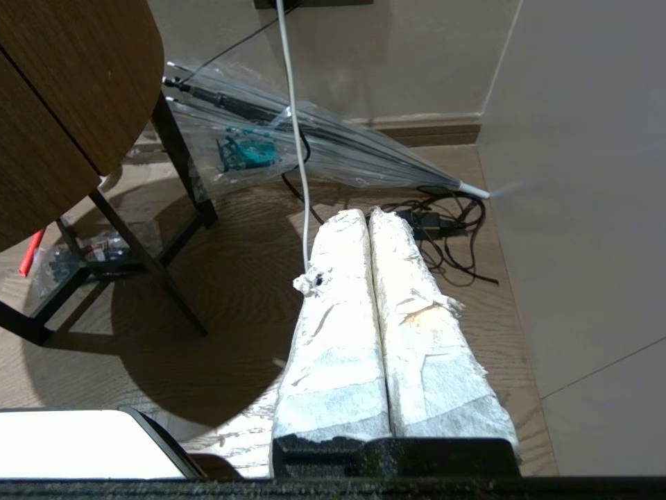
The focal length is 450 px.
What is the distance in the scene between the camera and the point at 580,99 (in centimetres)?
47.5

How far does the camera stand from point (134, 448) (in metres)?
0.442

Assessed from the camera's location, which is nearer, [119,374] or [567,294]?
[567,294]

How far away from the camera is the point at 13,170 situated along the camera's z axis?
306 mm

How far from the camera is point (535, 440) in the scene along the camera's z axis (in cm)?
61.3

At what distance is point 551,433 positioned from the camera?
60.2 centimetres

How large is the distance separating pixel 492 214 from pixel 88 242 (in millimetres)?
752

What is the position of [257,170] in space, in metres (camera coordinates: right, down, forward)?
(-0.135, -0.141, 0.793)

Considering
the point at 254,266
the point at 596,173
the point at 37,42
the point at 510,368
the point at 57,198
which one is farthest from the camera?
the point at 254,266

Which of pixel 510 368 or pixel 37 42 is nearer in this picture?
pixel 37 42

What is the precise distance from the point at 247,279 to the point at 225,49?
0.394m

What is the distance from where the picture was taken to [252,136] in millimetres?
786

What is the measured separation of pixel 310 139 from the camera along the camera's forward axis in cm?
80.0

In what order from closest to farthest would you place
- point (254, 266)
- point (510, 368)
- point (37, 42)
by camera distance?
point (37, 42), point (510, 368), point (254, 266)

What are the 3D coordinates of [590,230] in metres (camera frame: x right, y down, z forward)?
(0.275, -0.021, 0.477)

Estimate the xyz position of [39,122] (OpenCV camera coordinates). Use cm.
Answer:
(-20.0, -8.7, 29.9)

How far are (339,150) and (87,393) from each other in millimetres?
590

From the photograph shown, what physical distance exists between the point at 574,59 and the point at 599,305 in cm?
26.5

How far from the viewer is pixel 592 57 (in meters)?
0.447

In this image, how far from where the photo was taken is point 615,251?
443 millimetres

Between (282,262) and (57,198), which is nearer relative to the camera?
(57,198)

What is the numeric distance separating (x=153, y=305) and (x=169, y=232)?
0.525 feet

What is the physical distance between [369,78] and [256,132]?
216mm
